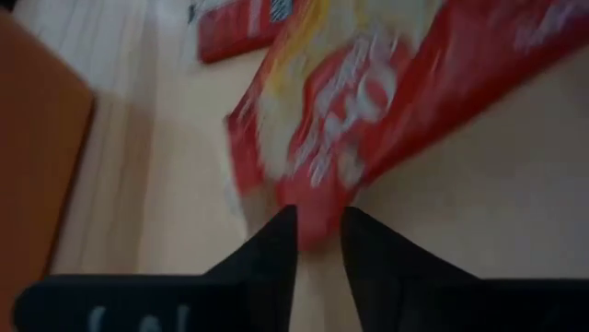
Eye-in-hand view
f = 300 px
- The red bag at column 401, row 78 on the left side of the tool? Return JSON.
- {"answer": false}
